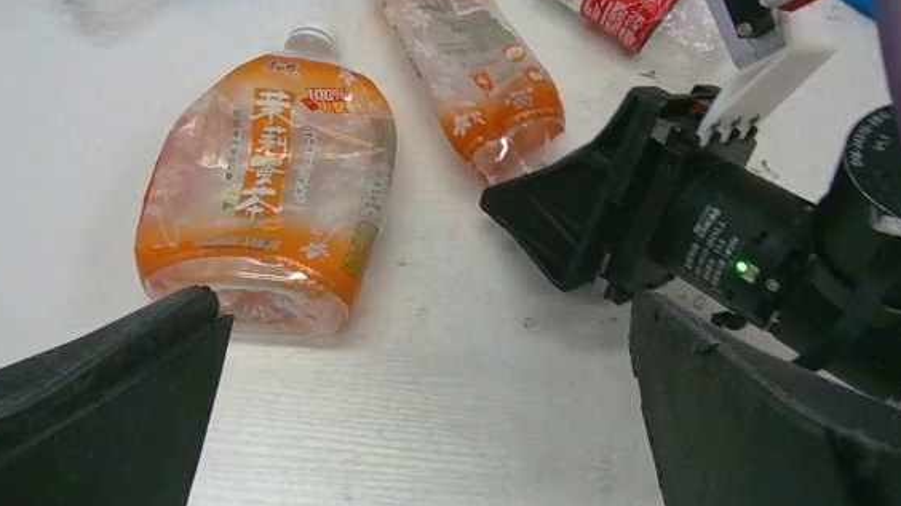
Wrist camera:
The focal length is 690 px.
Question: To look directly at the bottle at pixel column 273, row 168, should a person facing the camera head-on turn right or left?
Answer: Right.

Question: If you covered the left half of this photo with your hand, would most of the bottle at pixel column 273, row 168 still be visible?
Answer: No.

